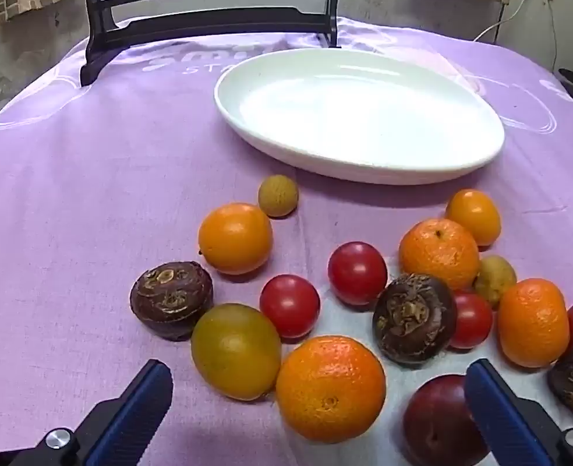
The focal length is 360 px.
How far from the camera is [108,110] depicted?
326mm

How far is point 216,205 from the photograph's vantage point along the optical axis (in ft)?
0.753

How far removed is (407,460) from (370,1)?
117.2 cm

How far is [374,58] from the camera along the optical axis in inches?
14.75

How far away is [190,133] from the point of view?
11.52 inches

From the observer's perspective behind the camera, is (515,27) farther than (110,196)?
Yes

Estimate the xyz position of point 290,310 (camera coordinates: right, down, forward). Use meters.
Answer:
(0.002, 0.034, 0.156)

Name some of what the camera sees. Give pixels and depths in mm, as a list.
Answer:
- mandarin (330, 389): 119 mm
- dark plum (435, 422): 108 mm
- empty white oval plate (357, 113): 317 mm

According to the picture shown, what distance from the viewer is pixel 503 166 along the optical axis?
28.0 cm

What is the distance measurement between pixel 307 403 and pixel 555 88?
63.1 centimetres

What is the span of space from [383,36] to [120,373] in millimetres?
571

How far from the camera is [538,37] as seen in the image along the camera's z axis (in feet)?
2.974

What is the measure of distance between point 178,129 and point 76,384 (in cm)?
22.5

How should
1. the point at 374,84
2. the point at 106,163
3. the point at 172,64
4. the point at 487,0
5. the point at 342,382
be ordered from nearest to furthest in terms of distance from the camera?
1. the point at 342,382
2. the point at 106,163
3. the point at 374,84
4. the point at 172,64
5. the point at 487,0

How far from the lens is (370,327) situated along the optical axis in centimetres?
17.1

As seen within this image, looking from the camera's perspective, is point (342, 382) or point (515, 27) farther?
point (515, 27)

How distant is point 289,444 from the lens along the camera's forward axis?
13.0cm

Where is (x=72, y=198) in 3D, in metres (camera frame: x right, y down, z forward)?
(-0.161, -0.029, 0.235)
